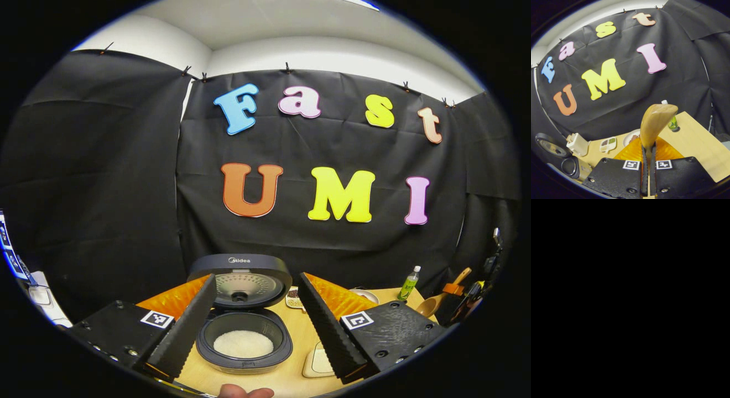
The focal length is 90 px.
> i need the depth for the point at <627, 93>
Around 28.2 inches
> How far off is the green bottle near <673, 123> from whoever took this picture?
Around 16.7 inches
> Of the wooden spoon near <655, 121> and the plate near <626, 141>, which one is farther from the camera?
The plate
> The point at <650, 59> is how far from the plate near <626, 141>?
Around 28.4 inches
